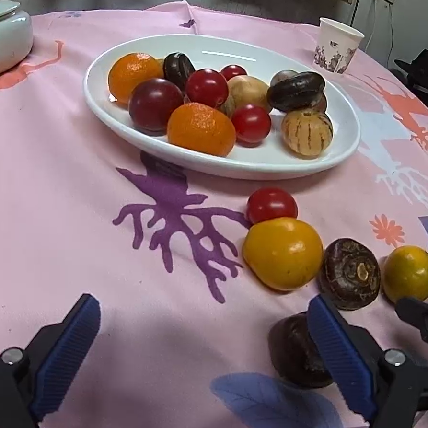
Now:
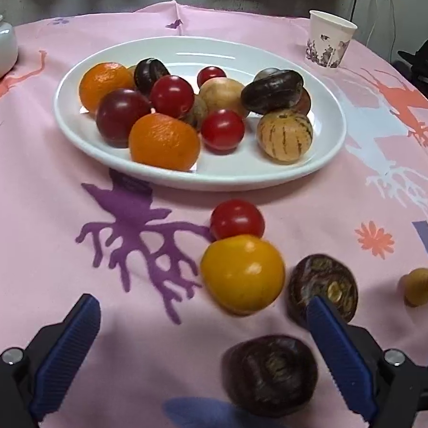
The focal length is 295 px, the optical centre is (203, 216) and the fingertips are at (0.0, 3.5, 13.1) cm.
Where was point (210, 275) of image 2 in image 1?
[255, 254]
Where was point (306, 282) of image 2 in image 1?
[338, 262]
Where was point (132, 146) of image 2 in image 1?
[170, 133]
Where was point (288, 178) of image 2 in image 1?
[313, 170]
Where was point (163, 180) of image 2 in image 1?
[202, 166]
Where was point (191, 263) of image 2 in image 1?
[230, 245]
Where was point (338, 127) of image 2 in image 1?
[353, 128]
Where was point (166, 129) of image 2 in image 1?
[208, 117]
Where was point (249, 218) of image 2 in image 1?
[285, 204]
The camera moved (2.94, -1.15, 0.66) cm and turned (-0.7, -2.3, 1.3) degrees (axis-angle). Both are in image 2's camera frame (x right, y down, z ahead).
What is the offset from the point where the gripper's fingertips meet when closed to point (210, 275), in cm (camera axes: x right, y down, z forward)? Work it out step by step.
Match in image 1: (255, 254)
Lens distortion: small
Without the rotation = (255, 254) rotated by (0.7, 2.3, -1.3) degrees = (268, 249)
Parallax in x = 268 - 210 = 58 px
Pixels from centre = 268 - 203 = 65 px
Depth = (focal length × move right - pixels from centre × move ahead) / parallax = (295 × 2.94 - 65 × 0.66) / 58 = (867.3 - 42.9) / 58 = 824.4 / 58 = 14.2 cm
Right of the camera = (x - centre x) × depth / focal length = (210 - 203) × 14.2 / 295 = 0.3 cm
Down from the camera = (y - centre y) × depth / focal length = (275 - 216) × 14.2 / 295 = 2.8 cm
From the fingertips = (right, down, depth) - fingertips = (0.3, 2.8, 14.2) - (0.0, 3.5, 13.1) = (0.3, -0.7, 1.1) cm
Between the fingers? maybe
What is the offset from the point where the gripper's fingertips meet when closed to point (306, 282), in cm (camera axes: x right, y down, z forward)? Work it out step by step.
Match in image 1: (338, 262)
Lens distortion: too large to triangulate
Depth ≈ 14.2 cm
Right of the camera ≈ 5.3 cm
Down from the camera ≈ 3.4 cm
From the fingertips = (right, down, depth) - fingertips = (5.3, 3.4, 14.2) - (0.0, 3.5, 13.1) = (5.3, -0.1, 1.1) cm
Between the fingers? no
